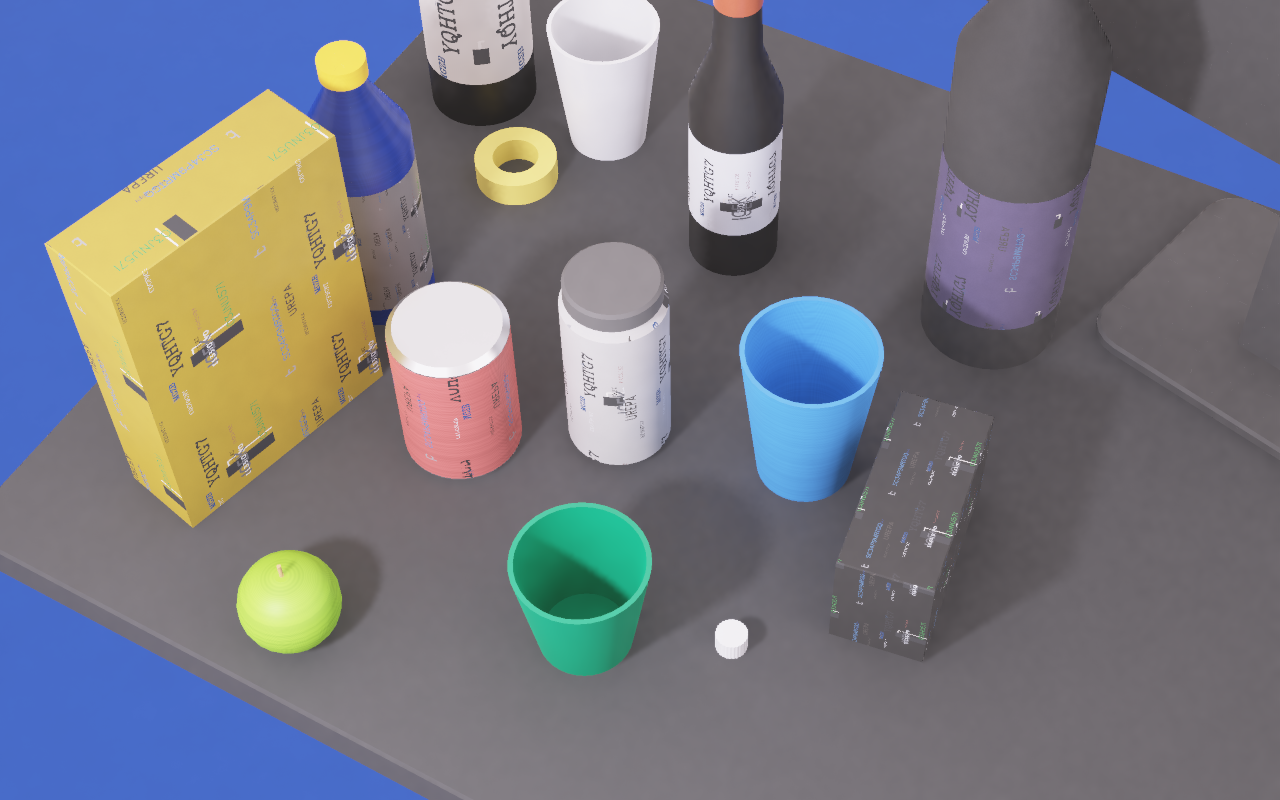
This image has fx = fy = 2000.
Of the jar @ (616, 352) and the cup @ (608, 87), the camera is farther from the cup.
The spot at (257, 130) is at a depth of 112 cm.
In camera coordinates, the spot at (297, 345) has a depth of 120 cm.
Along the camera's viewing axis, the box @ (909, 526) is 112 cm out.
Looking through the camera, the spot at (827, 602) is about 118 cm away.
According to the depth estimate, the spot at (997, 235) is 119 cm from the camera.
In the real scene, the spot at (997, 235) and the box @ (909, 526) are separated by 19 cm, point to point.
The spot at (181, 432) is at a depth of 116 cm.
